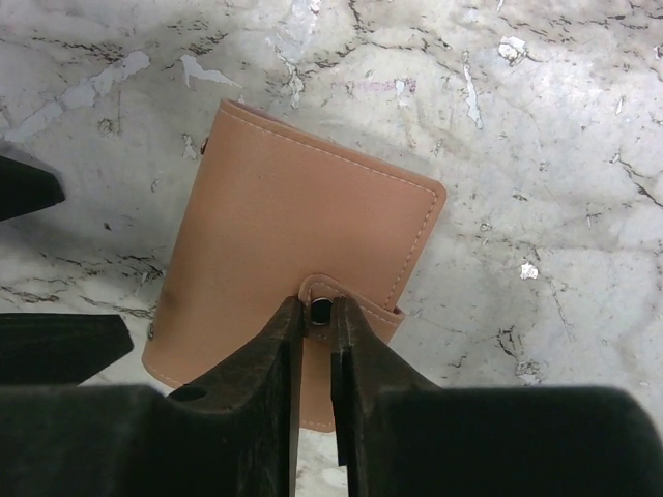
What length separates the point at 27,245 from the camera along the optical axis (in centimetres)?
17.7

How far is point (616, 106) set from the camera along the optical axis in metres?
0.136

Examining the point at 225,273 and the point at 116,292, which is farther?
the point at 116,292

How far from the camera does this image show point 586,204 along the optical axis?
0.147 metres

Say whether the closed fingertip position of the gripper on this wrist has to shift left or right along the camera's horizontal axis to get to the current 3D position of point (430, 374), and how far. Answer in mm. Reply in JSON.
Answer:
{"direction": "right", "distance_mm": 43}

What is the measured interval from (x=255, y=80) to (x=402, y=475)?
0.139 metres

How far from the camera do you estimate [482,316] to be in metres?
0.165

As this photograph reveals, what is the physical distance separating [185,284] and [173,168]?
1.62 inches

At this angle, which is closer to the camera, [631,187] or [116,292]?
[631,187]

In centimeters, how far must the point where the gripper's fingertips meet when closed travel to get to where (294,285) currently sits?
1.2

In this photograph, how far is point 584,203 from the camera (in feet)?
0.483

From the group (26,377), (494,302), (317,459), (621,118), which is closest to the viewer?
(26,377)

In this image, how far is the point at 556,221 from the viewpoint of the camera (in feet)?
0.492

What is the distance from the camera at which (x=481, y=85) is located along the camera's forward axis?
0.139 metres

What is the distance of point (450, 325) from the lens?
0.168 metres

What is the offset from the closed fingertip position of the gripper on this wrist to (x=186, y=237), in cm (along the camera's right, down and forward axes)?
(-4.5, -2.3, 0.4)

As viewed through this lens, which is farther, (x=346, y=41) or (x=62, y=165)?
(x=62, y=165)

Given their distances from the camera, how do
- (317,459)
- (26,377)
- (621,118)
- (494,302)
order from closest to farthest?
(26,377)
(621,118)
(494,302)
(317,459)

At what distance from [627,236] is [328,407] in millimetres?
120

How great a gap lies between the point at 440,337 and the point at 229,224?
0.088 m

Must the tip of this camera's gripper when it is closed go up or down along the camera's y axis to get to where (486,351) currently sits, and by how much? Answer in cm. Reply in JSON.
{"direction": "down", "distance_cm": 2.0}

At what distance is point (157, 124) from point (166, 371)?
9.0 centimetres

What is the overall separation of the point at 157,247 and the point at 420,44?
0.384 ft

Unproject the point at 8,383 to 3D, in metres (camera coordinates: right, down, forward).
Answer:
(-0.080, 0.034, 0.112)

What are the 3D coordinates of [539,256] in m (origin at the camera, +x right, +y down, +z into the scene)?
(0.073, 0.003, 0.155)

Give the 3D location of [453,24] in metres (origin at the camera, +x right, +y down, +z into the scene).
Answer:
(0.037, -0.068, 0.134)

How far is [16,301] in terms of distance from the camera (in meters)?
0.187
